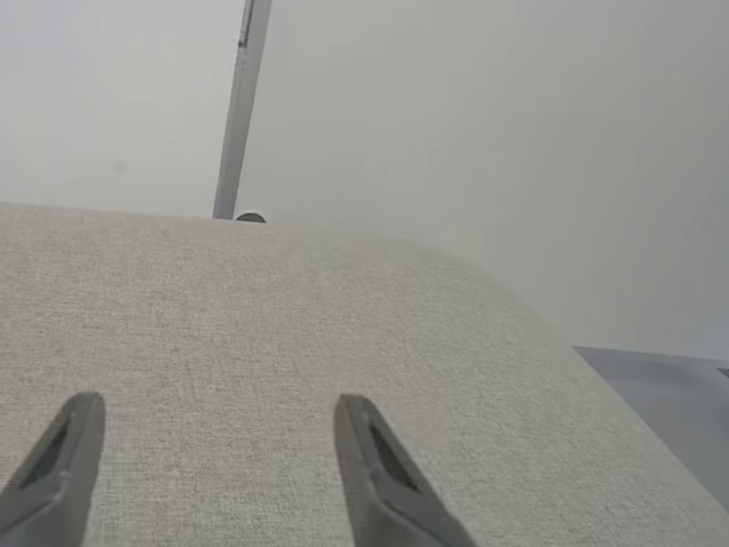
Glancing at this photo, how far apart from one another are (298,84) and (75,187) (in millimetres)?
263

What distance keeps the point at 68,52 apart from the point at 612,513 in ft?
1.80

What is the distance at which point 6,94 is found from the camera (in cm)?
50.8

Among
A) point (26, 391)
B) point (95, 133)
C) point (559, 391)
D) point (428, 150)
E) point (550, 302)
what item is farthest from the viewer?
point (550, 302)

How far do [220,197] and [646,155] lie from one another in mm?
528

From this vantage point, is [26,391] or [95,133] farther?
[95,133]

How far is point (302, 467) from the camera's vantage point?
0.23 meters

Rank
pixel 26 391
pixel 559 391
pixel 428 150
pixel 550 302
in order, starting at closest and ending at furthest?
pixel 26 391 → pixel 559 391 → pixel 428 150 → pixel 550 302

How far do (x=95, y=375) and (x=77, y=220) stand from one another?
0.15 metres

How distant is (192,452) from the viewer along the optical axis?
0.22 metres

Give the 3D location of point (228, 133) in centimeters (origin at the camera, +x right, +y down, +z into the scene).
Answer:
(-14.5, -15.2, 62.2)

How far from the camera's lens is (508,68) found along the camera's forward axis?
27.54 inches

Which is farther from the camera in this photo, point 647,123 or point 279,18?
point 647,123

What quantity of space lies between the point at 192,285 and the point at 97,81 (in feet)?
1.09

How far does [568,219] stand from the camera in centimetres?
84.2

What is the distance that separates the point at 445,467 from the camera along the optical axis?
0.861 feet

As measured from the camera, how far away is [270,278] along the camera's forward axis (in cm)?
35.5

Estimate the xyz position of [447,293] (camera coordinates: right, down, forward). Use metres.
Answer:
(0.053, 0.014, 0.414)

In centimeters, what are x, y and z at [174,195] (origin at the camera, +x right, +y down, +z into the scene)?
(-21.0, -8.8, 63.2)

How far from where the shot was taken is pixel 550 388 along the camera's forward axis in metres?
0.35

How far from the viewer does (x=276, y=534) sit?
0.661ft

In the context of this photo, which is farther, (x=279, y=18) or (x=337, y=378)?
(x=279, y=18)

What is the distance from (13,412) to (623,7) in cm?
72.7
